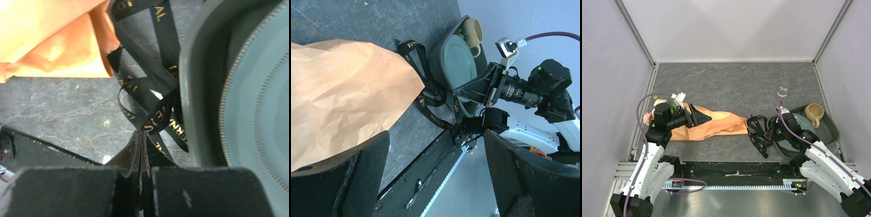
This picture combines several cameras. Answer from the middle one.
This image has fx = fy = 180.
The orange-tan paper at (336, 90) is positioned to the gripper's left.
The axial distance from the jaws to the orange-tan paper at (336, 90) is 3.3in.
